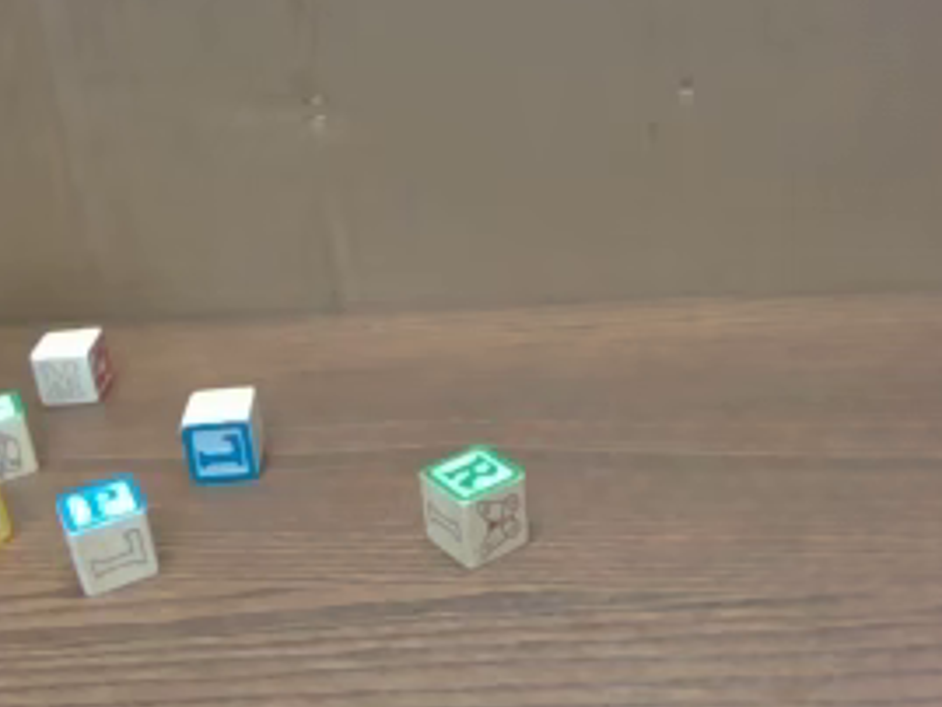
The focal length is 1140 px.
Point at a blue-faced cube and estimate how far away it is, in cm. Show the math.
Pixel: (99, 512)
Edge pixels: (95, 486), (124, 586)
Apparent span = √((124 - 95)² + (586 - 486)²) = 104 px
Physical span ≈ 4.0 cm
Distance from the camera = focal length · physical span / apparent span = 1140 · 4.0 / 104 = 43.8 cm
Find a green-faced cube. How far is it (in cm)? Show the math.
Pixel: (474, 484)
Edge pixels: (452, 455), (502, 555)
Apparent span = √((502 - 452)² + (555 - 455)²) = 112 px
Physical span ≈ 4.2 cm
Distance from the camera = focal length · physical span / apparent span = 1140 · 4.2 / 112 = 42.8 cm
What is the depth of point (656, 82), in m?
0.567
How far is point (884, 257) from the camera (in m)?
0.585
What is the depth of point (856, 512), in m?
0.426
